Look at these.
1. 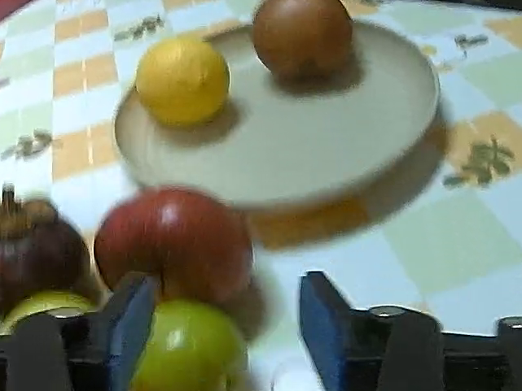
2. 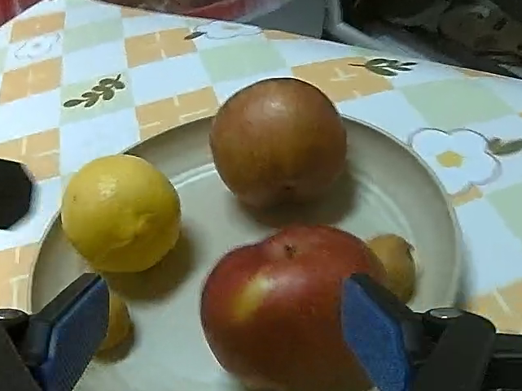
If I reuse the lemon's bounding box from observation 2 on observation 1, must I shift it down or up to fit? up
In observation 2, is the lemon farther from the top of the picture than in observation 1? yes
